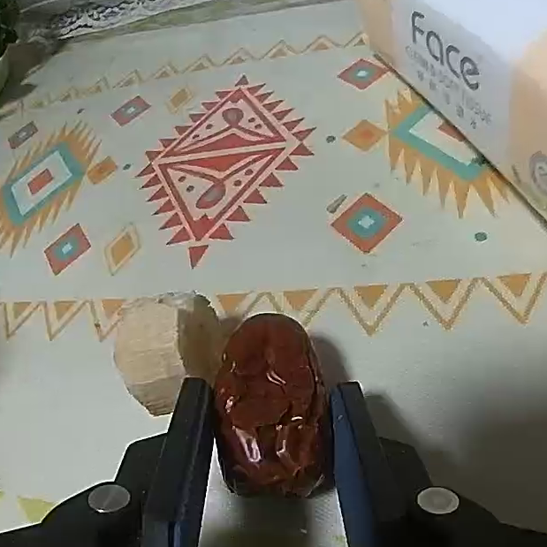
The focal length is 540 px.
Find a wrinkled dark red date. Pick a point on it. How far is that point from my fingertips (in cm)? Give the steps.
Where the fingertips would meet: pixel (269, 403), depth: about 12.9 cm
Wrinkled dark red date: pixel (270, 396), depth: about 11.3 cm
Forward = object depth - fingertip depth = 11.3 - 12.9 = -1.6 cm
Right of the fingertips: about 0.0 cm
Down from the fingertips: about -0.6 cm
Total distance = sqrt(forward^2 + right^2 + down^2) = sqrt((-1.6)^2 + 0.0^2 + (-0.6)^2) = 1.7 cm
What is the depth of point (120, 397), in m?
0.152
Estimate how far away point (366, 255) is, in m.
0.163
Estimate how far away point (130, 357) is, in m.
0.124
